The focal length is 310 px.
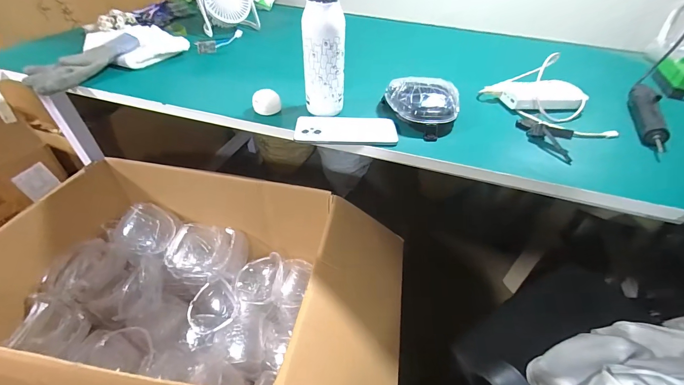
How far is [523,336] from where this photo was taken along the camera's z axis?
0.72 metres

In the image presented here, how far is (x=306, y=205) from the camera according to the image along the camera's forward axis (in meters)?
0.79

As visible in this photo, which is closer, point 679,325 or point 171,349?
point 679,325

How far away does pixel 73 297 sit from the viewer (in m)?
0.75

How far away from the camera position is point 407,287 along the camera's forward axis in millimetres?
1354

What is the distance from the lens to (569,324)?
2.121 ft

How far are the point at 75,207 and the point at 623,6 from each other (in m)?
1.56

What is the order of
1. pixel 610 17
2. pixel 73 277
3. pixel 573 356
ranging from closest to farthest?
pixel 573 356
pixel 73 277
pixel 610 17

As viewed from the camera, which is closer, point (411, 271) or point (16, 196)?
point (16, 196)

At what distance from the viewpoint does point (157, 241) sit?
0.83 metres

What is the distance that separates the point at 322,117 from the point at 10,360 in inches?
22.89

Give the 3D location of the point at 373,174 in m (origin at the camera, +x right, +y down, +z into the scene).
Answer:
(0.155, -0.089, 1.510)

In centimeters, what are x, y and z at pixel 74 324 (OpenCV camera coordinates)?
(-60.8, 30.2, 73.0)

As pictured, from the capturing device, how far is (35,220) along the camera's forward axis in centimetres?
72.5

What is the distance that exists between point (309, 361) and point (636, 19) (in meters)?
1.17

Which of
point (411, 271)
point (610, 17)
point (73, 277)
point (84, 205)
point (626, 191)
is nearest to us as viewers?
point (626, 191)

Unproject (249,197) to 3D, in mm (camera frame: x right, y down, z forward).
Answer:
(-251, 15, 868)

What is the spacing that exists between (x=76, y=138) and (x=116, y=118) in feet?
0.58

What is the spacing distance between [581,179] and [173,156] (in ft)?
4.16

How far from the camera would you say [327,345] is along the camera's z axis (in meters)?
0.53

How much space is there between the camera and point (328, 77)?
502mm

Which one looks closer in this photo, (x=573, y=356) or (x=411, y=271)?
(x=573, y=356)

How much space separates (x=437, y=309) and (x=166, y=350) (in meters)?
0.94
